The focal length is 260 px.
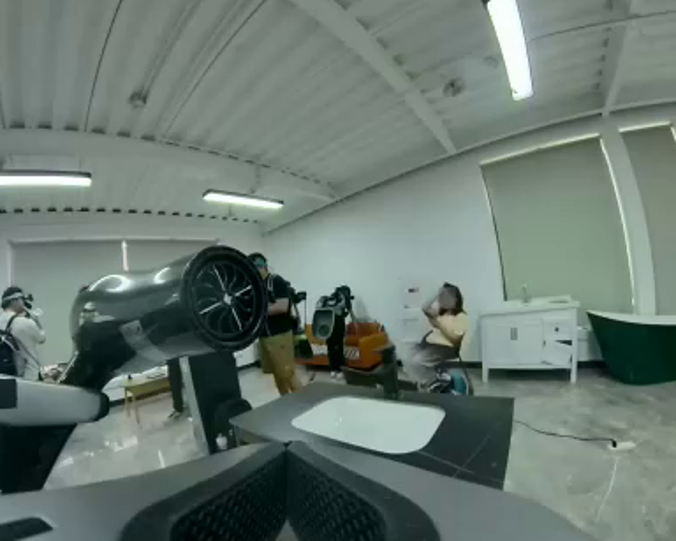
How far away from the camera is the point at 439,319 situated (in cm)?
262.0

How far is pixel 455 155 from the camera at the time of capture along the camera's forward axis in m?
3.337

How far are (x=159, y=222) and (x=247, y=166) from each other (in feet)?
6.477

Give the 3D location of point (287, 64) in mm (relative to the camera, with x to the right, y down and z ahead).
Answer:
(-317, -1543, 1740)

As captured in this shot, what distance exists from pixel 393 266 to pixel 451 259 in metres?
0.798

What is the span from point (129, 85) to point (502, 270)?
401.3 cm

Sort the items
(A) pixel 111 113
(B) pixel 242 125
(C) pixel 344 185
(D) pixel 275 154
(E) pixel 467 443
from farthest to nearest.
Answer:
1. (C) pixel 344 185
2. (D) pixel 275 154
3. (B) pixel 242 125
4. (A) pixel 111 113
5. (E) pixel 467 443

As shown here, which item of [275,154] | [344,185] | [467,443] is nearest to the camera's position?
[467,443]

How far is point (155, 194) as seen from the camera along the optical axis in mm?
3089

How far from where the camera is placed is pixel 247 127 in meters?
2.360

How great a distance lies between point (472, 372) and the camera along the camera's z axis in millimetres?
2908

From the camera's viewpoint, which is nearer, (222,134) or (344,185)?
(222,134)

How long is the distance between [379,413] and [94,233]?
14.087ft

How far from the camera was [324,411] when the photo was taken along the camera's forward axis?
85.2 cm

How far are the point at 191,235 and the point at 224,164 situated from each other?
1922 millimetres

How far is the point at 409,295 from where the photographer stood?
11.178 feet

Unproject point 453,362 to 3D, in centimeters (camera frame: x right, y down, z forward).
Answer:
(117.2, 88.0, 250.2)

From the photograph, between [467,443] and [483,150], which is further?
[483,150]

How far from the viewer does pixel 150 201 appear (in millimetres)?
3224

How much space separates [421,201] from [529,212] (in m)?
1.335

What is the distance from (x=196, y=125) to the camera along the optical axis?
2.111 metres

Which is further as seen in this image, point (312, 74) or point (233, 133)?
point (233, 133)

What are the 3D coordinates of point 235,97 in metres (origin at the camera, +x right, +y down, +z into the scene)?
(-0.793, -1.453, 1.937)
